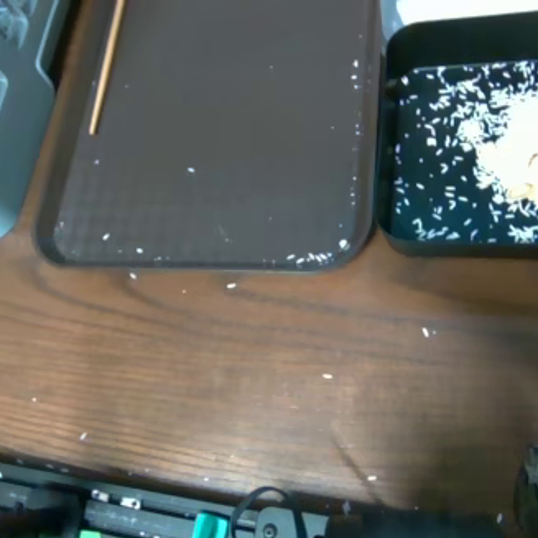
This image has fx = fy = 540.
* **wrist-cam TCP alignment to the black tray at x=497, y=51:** Right: 0.193 meters, up: 0.071 meters.
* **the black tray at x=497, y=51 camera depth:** 0.411 meters.
